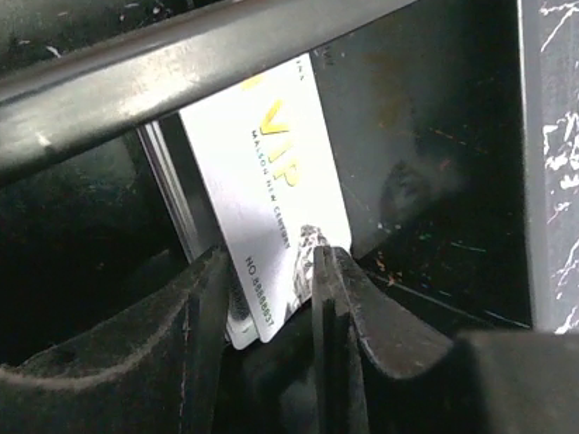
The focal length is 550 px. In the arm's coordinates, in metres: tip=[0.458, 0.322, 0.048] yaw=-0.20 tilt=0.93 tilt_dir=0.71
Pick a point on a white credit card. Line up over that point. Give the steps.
White credit card: at (257, 134)
Going straight down, the gripper lands at: (263, 251)
Error right in the picture ~ -0.004 m
Error up in the picture ~ 0.033 m
Picture right, in the arm's axes = (cos(yaw), sin(yaw)) = (cos(-0.20), sin(-0.20)) = (0.980, -0.199)
Picture up, in the arm's axes = (-sin(yaw), cos(yaw)) = (0.199, 0.980)
Move = error right * picture right + error up * picture up = -0.004 * (0.980, -0.199) + 0.033 * (0.199, 0.980) = (0.003, 0.033) m
Target = tip + move = (0.458, 0.322) + (0.003, 0.033) = (0.461, 0.355) m
Length of the move = sqrt(0.003**2 + 0.033**2) = 0.033 m
Lined up before moving (within 0.02 m)? 0.033 >= 0.02, so no
